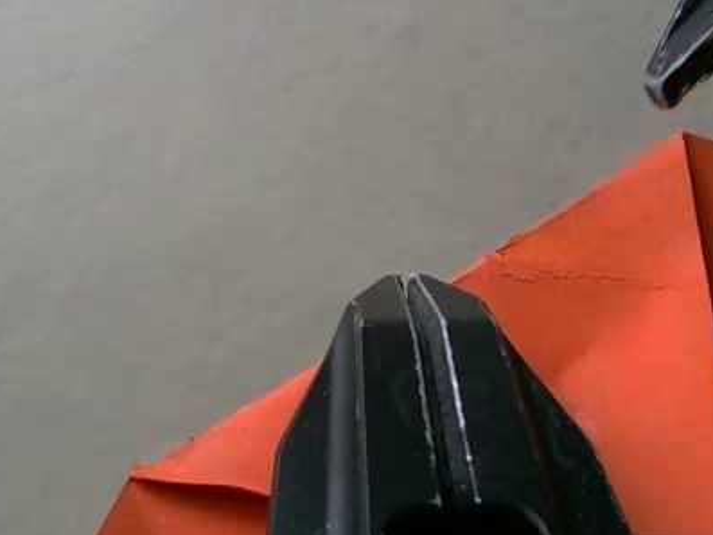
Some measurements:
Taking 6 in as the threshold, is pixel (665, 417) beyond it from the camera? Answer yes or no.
no
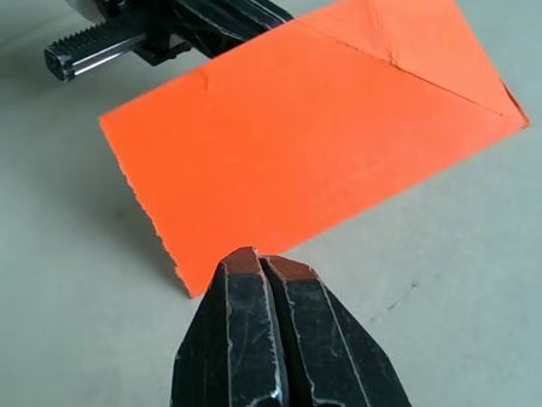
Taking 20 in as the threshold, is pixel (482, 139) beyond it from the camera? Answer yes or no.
no
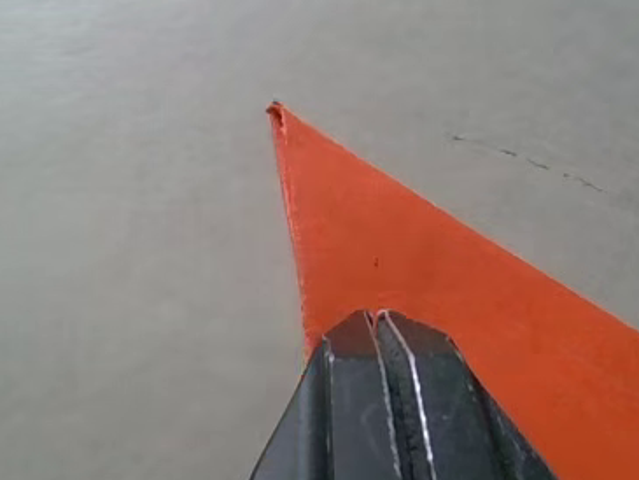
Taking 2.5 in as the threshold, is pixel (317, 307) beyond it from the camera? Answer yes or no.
yes
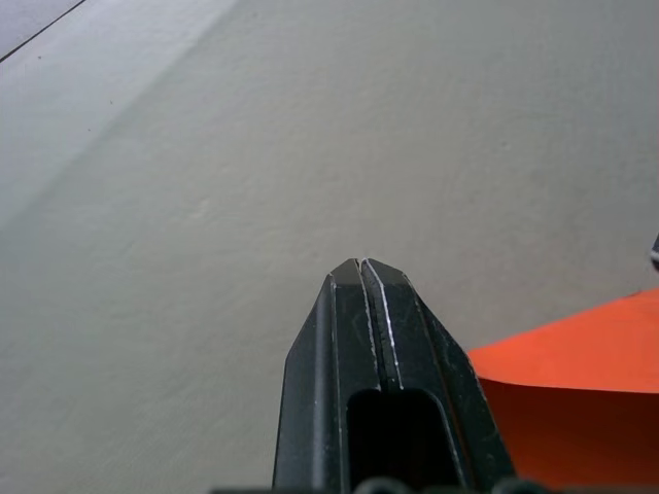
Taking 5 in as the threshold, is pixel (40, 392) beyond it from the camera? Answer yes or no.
no
